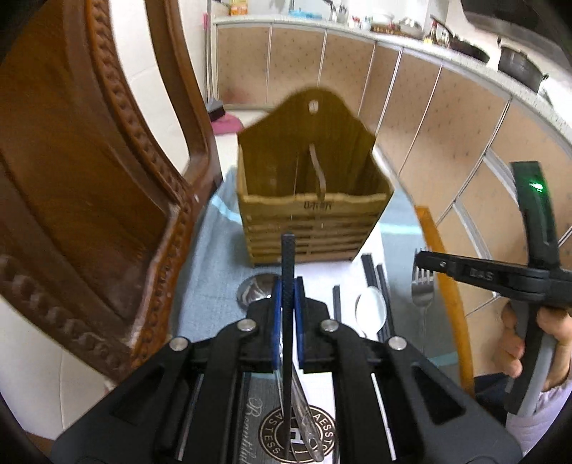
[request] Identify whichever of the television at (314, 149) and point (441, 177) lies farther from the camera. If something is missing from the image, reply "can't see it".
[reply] can't see it
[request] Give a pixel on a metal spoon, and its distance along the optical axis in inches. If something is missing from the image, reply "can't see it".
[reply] (256, 289), 10.3 inches
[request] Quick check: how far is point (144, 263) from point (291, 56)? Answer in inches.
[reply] 64.8
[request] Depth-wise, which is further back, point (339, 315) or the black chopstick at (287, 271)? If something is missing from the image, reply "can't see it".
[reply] point (339, 315)
